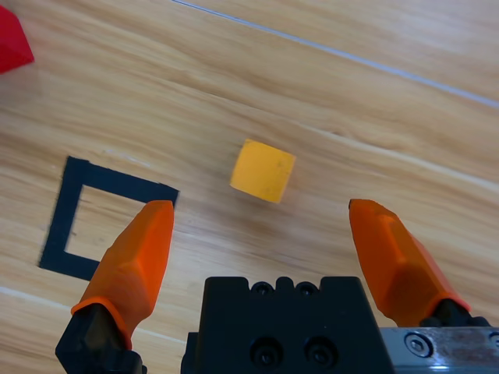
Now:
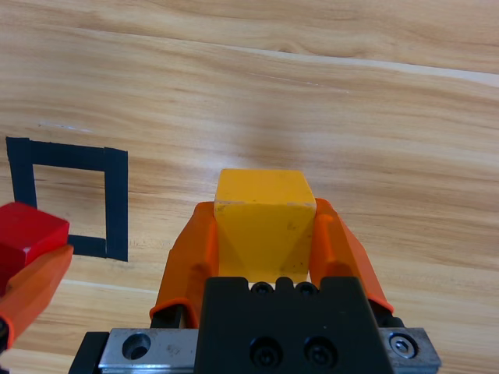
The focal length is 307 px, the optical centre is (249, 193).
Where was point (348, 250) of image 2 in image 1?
on the gripper
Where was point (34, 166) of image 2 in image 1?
[84, 187]
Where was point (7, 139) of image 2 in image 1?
[69, 158]
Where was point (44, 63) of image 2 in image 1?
[128, 101]
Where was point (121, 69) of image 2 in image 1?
[195, 120]
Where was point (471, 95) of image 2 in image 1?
[482, 198]
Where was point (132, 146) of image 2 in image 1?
[185, 186]
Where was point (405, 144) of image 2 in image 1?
[426, 229]
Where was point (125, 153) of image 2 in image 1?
[178, 192]
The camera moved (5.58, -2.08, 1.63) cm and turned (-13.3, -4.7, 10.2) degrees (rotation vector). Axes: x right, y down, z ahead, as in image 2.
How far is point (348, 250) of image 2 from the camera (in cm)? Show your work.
In image 1: it moves with the camera, so can't triangulate
Estimated depth: about 10.5 cm
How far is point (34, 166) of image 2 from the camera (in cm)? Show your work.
In image 1: (84, 187)
Lens distortion: small
With the camera's turn undone = (84, 187) rotated by (13.3, 4.7, -10.2) degrees = (107, 143)
Shift in x = 107 - 34 = 73 px
Pixels from centre = 107 - 249 = -142 px
Depth = (focal length * move right - pixels from centre * move ahead) / shift = (307 * 5.58 - (-142) * 1.63) / 73 = (1713.06 - (-231.46)) / 73 = 1944.52 / 73 = 26.6 cm
